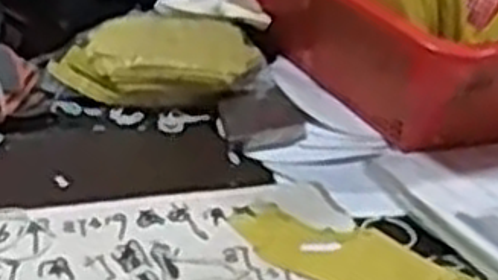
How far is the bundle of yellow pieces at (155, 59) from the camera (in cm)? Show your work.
Opposite edges: (49, 63), (265, 62)
Real size ≈ 19.3 cm
Apparent size = √((265 - 49)² + (63 - 62)²) = 216 px
Focal length ≈ 1060 px
Depth = focal length × real size / apparent size = 1060 × 19.3 / 216 = 94.7 cm
